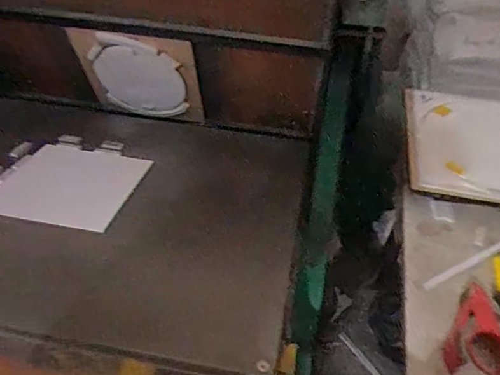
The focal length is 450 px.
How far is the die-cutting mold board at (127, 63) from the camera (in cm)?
119.5
